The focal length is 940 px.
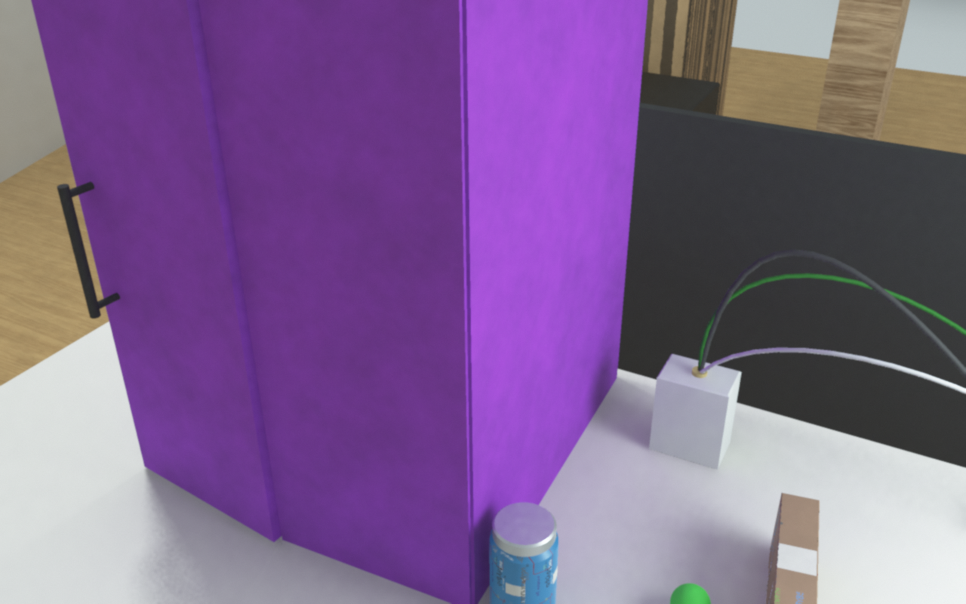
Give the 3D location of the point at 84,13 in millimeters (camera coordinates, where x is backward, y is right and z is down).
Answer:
(-821, -349, -252)

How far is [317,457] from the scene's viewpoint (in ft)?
3.095

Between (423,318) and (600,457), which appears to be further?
(600,457)

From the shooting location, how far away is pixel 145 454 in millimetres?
1125

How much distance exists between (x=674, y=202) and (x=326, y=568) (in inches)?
30.58

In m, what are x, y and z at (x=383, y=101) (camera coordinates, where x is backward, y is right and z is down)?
(-0.711, -0.075, -0.152)

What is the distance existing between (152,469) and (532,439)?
0.473m

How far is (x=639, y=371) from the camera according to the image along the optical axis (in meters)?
1.622

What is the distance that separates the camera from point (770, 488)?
1.105m

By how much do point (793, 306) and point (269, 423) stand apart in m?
0.846

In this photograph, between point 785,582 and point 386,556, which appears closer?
point 785,582

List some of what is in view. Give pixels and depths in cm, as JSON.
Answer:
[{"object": "jar", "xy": [523, 556], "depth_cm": 86.9}]

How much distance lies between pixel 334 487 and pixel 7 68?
333.9cm

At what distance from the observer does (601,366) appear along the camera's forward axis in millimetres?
1211

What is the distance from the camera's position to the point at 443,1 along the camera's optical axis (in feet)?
2.134

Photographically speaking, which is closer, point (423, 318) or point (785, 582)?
point (423, 318)

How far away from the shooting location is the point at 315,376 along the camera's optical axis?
88.8cm

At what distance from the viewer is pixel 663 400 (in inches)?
44.17
